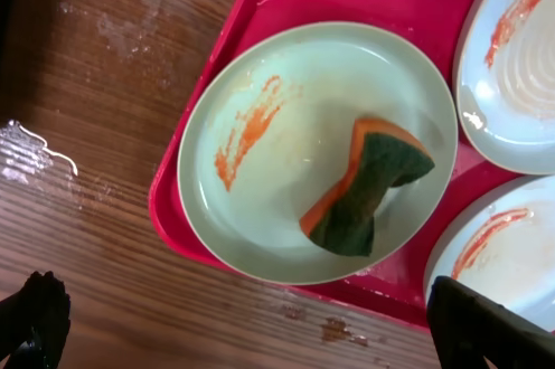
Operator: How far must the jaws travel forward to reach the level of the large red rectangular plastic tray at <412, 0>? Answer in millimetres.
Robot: 167 millimeters ahead.
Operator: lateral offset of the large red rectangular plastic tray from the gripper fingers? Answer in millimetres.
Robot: Best guess: 98 millimeters right.
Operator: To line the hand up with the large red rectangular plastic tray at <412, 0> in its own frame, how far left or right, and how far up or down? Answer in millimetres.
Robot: It's 98 millimeters right and 68 millimeters up in the gripper's frame.
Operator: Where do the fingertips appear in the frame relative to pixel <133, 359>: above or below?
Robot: In the frame, the fingertips are above pixel <133, 359>.
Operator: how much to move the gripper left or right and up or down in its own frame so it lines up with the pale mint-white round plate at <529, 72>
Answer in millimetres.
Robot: To center the pale mint-white round plate at <529, 72> on the tool axis, the gripper moves 187 millimeters right and 25 millimeters up.
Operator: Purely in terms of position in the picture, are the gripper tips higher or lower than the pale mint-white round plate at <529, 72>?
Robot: In the picture, the gripper tips appear lower than the pale mint-white round plate at <529, 72>.
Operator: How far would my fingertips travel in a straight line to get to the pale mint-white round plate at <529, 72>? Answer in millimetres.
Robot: 255 millimeters from the fingertips.
